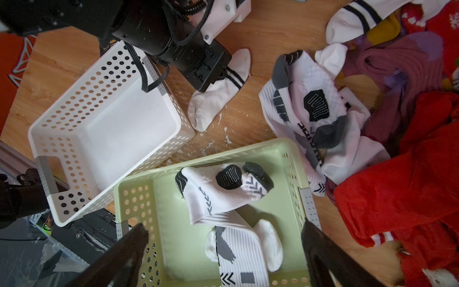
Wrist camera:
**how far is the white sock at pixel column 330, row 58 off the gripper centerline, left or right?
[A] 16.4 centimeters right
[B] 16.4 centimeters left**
A

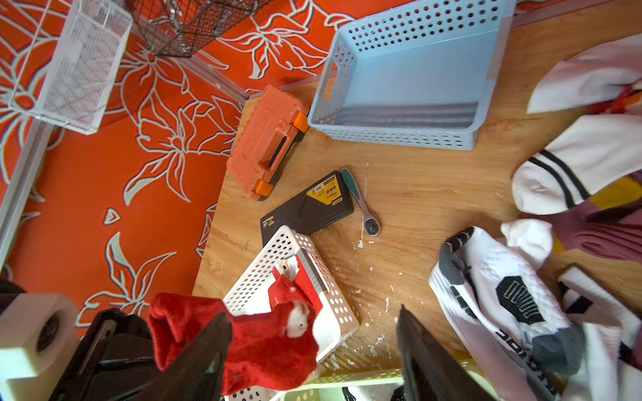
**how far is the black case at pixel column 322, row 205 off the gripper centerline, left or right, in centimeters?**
1.3 centimeters right.

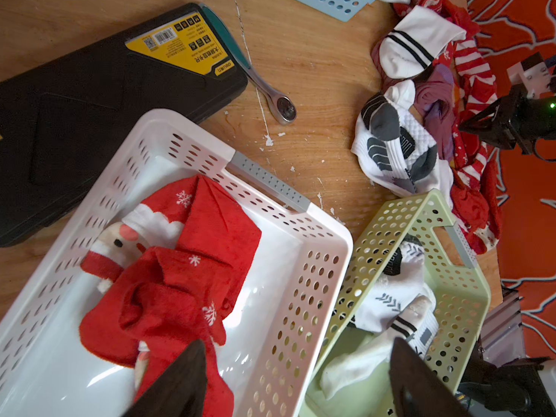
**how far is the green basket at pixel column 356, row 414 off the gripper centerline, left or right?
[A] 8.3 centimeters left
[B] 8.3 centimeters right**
B

